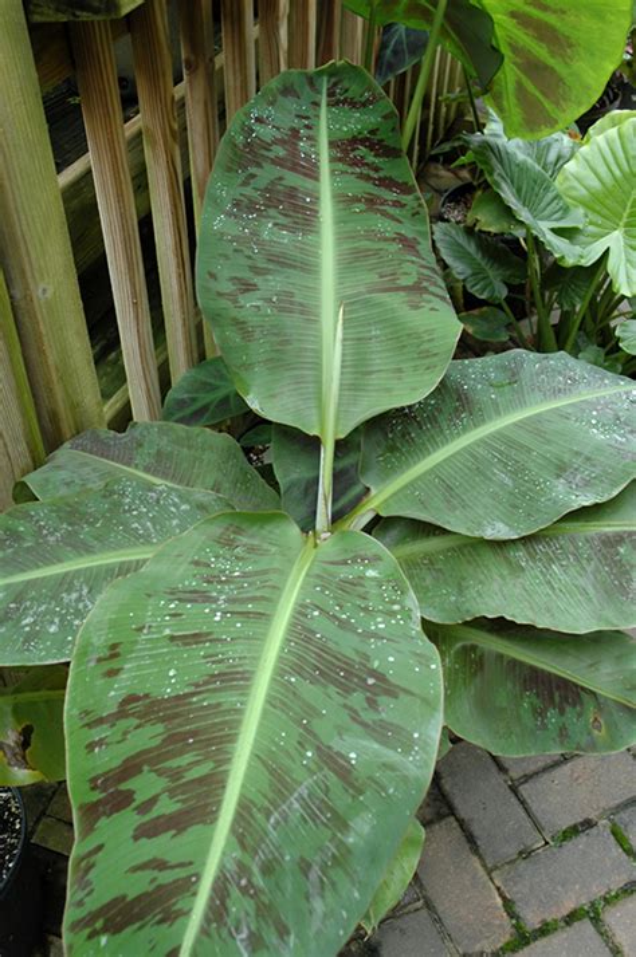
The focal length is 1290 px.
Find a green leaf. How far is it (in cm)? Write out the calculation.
Pixel: (321, 256)
Opposite edges: (299, 71), (342, 436)
Size in pixels = √((342 − 299)² + (436 − 71)²) = 368 px
Actual size ≈ 50.0 cm
Depth = focal length × actual size / size in pixels = 1290 × 50.0 / 368 = 175.3 cm
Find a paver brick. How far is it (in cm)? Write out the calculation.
Pixel: (565, 875)
Opposite edges: (509, 897), (624, 854)
Size in pixels = √((624 − 509)² + (897 − 854)²) = 123 px
Actual size ≈ 18.9 cm
Depth = focal length × actual size / size in pixels = 1290 × 18.9 / 123 = 198.2 cm
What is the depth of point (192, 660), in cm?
140.7
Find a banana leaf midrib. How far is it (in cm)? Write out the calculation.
Pixel: (248, 741)
Opposite edges: (184, 954), (309, 540)
Size in pixels = √((309 − 184)² + (954 − 540)²) = 432 px
Actual size ≈ 45.8 cm
Depth = focal length × actual size / size in pixels = 1290 × 45.8 / 432 = 136.8 cm
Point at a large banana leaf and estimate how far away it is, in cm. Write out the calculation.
Pixel: (247, 743)
Opposite edges: (171, 952), (336, 534)
Size in pixels = √((336 − 171)² + (952 − 534)²) = 449 px
Actual size ≈ 47.1 cm
Depth = focal length × actual size / size in pixels = 1290 × 47.1 / 449 = 135.3 cm
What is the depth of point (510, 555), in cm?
166.1
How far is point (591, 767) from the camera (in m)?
2.150
